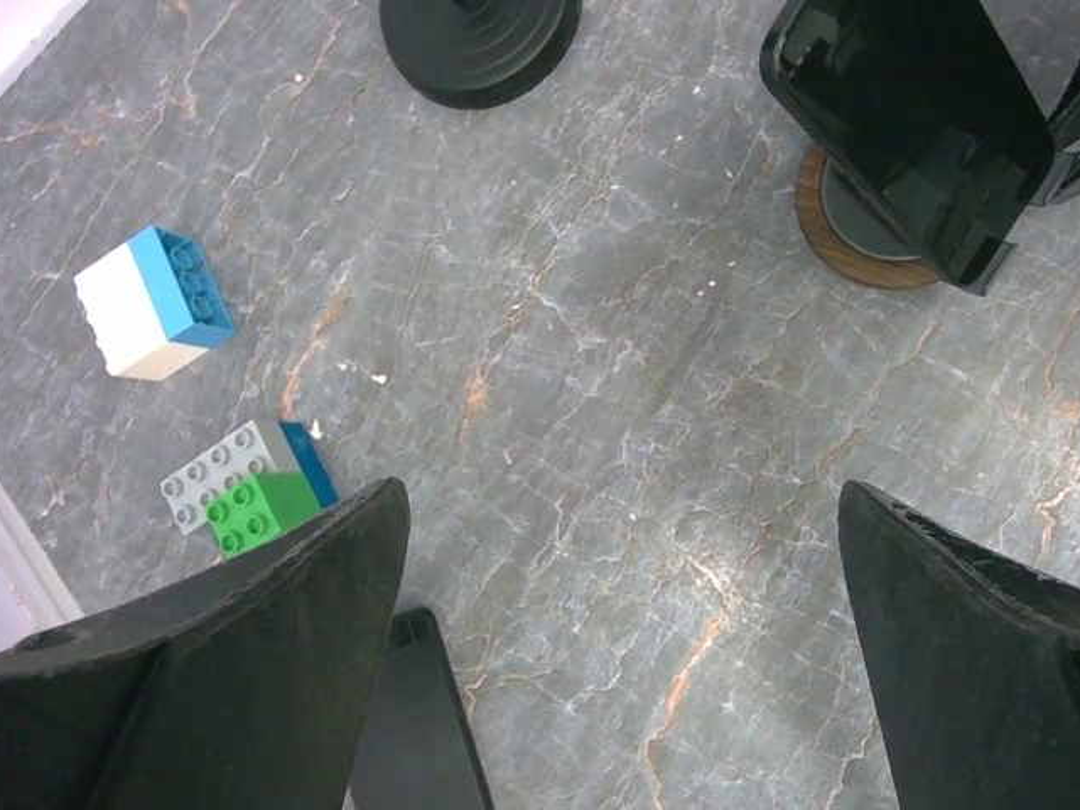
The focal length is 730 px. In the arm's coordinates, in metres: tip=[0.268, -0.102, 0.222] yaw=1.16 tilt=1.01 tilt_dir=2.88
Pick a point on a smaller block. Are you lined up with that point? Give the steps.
Smaller block: at (269, 505)
Where the gripper would land if lowered vertically: (730, 490)
Error right in the picture ≈ -0.209 m
Error up in the picture ≈ -0.006 m
Picture right, in the arm's axes = (cos(yaw), sin(yaw)) = (cos(1.16), sin(1.16)) = (0.399, 0.917)
Picture up, in the arm's axes = (-sin(yaw), cos(yaw)) = (-0.917, 0.399)
Move = error right × picture right + error up × picture up = -0.209 × (0.399, 0.917) + (-0.006) × (-0.917, 0.399) = (-0.078, -0.194) m
New position = tip + move = (0.268, -0.102) + (-0.078, -0.194) = (0.190, -0.296) m
Length of the move = √((-0.078)² + (-0.194)²) = 0.209 m
Lined up (within 0.02 m)? 0.209 ≥ 0.02, so no
